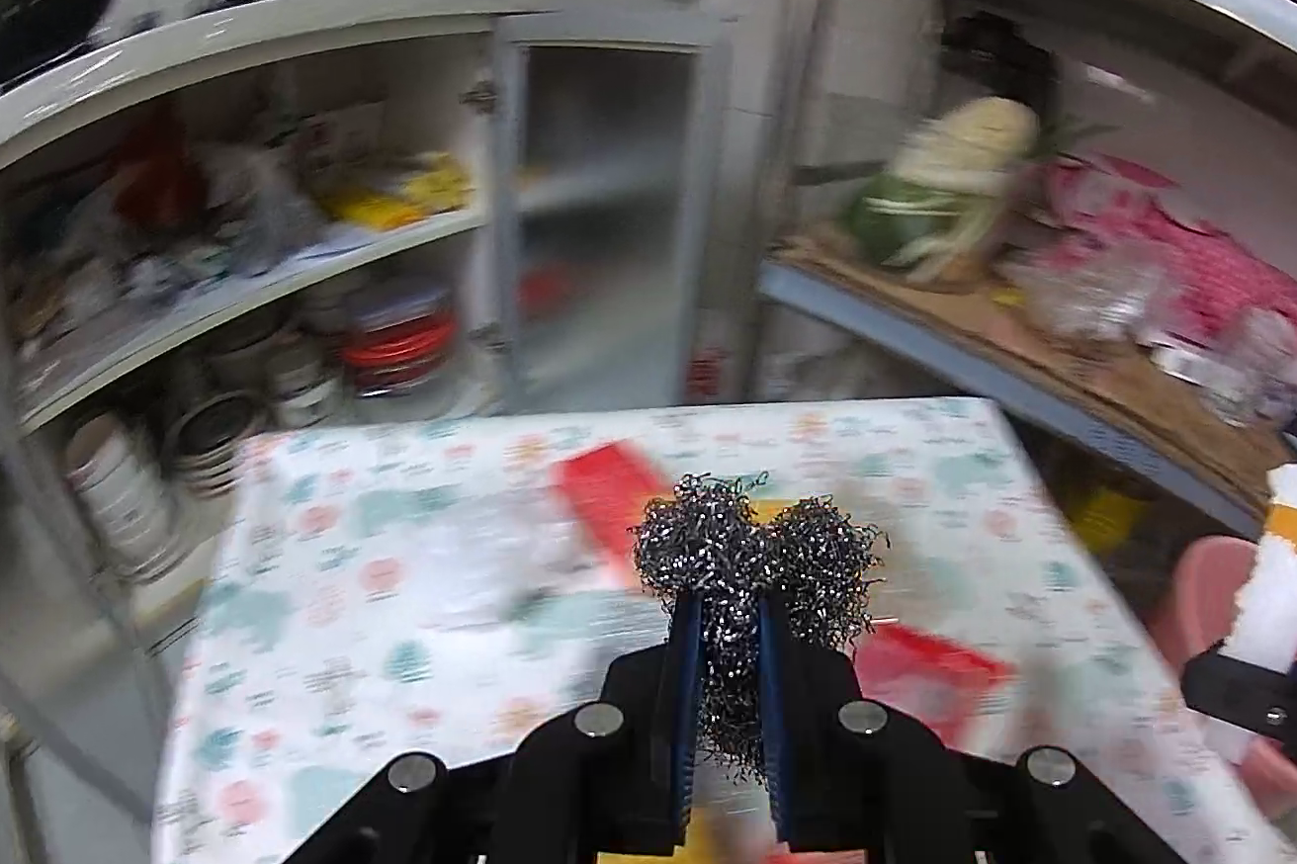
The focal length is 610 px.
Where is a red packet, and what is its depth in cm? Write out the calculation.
Position in the image: (606, 481)
Opposite edges: (588, 530), (662, 477)
Size in the image = sqrt((662 - 588)^2 + (530 - 477)^2) = 91 px
True size ≈ 4.6 cm
Distance = focal length * true size / size in the image = 610 * 4.6 / 91 = 30.8 cm
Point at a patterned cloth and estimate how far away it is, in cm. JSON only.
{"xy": [315, 674], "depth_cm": 21.4}
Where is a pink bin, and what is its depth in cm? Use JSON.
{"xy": [1193, 616], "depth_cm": 28.8}
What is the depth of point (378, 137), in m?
0.922
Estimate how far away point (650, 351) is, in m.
0.757
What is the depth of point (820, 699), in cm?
8.2
